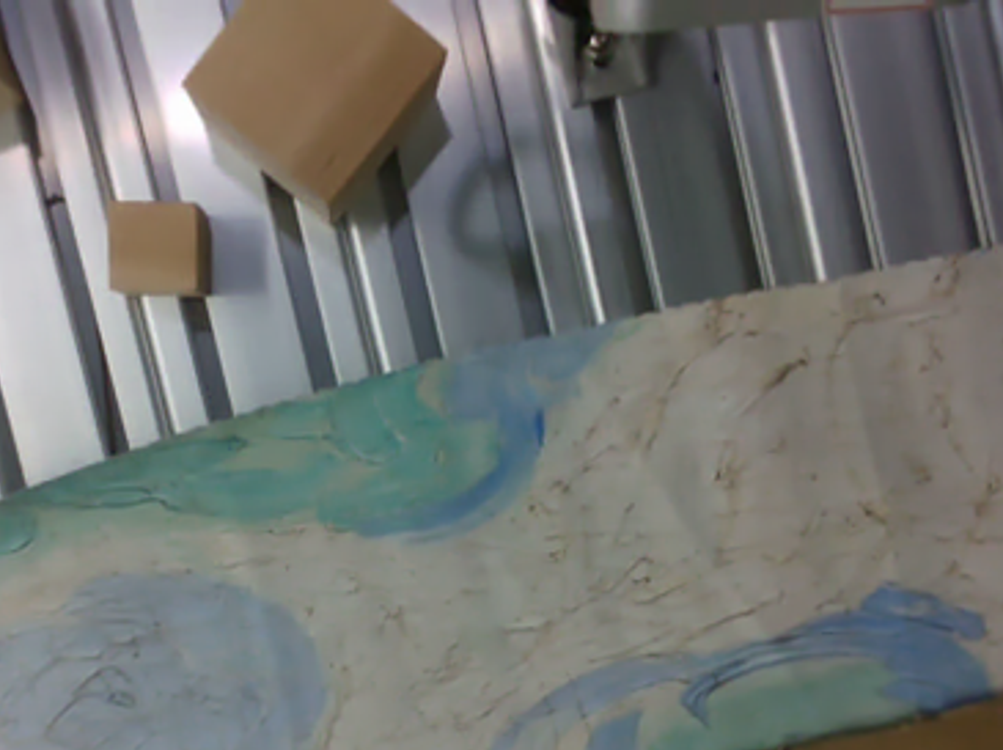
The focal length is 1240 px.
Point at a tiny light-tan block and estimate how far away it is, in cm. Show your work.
Pixel: (158, 229)
Edge pixels: (111, 250), (210, 250)
Size in the image = 210 - 111 = 99 px
Real size ≈ 3.3 cm
Depth = focal length * real size / size in the image = 1240 * 3.3 / 99 = 41.3 cm
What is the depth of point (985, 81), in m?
0.444
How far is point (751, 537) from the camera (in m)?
0.452
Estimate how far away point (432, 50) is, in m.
0.382
